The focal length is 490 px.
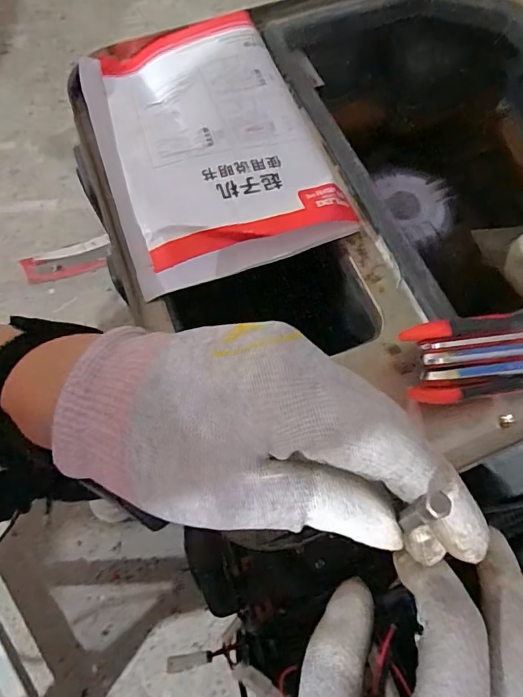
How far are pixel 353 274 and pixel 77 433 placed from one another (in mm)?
192

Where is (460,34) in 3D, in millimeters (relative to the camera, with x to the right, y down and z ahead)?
(173, -275, 397)

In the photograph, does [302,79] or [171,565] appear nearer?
[302,79]

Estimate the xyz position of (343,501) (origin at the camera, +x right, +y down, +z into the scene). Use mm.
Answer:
(27, 49, 164)

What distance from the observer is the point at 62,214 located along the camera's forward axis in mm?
1033

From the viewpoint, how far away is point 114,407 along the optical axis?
0.526ft

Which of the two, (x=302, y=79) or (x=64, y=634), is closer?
(x=302, y=79)

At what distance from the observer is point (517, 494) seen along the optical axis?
0.802 feet

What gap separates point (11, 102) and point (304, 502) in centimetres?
134.6

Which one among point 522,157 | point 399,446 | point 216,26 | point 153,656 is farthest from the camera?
point 153,656

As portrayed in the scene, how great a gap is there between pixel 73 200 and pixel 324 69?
79.9 centimetres

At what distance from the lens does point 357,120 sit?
0.462 m

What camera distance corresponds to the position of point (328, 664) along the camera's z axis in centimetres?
19.3

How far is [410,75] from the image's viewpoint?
0.427 metres

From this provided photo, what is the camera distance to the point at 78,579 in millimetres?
800

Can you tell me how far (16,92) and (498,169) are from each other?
118.3 cm

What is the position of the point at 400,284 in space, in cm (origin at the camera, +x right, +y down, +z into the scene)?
(8.3, -4.0, 28.4)

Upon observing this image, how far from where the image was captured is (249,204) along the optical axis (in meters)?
0.284

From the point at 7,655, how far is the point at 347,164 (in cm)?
77.8

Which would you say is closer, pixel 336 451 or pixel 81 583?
pixel 336 451

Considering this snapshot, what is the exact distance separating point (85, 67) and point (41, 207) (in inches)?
30.27

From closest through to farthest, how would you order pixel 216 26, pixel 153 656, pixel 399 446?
pixel 399 446 < pixel 216 26 < pixel 153 656

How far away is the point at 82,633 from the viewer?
774 mm
